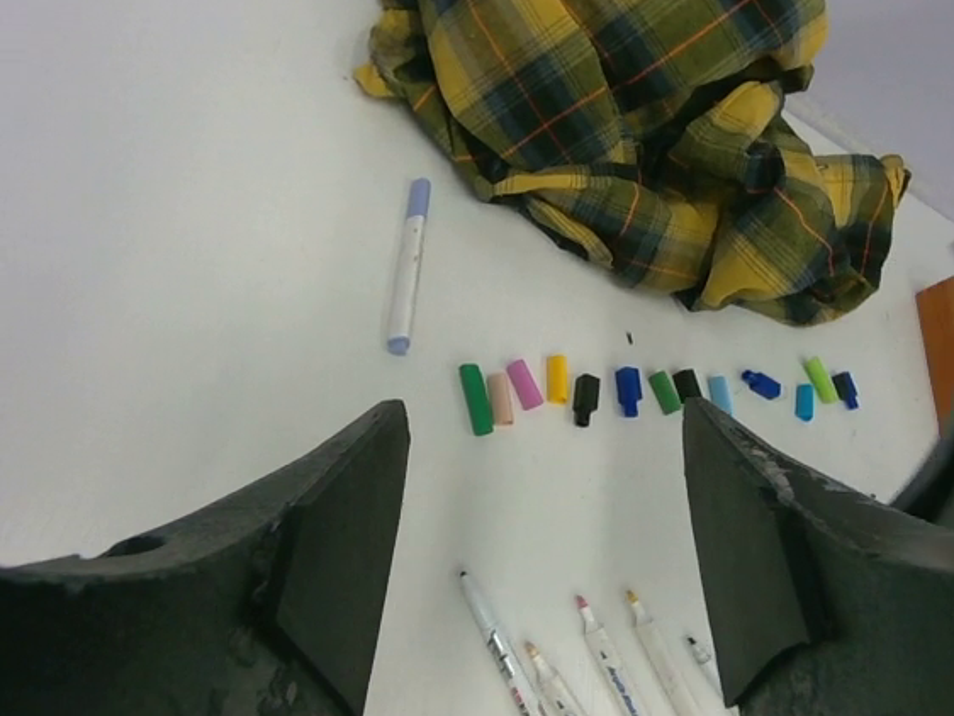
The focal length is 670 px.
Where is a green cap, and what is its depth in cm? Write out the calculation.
Location: (472, 384)
Opposite edges: (468, 363), (485, 434)
Span in pixels = √((485 - 468)² + (434 - 363)²) = 73 px
True span ≈ 4.2 cm
Depth = focal length × true span / span in pixels = 670 × 4.2 / 73 = 38.5 cm
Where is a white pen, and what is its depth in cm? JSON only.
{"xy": [481, 616], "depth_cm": 34.1}
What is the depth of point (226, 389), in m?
0.32
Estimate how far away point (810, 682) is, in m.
0.08
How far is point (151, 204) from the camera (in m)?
0.34
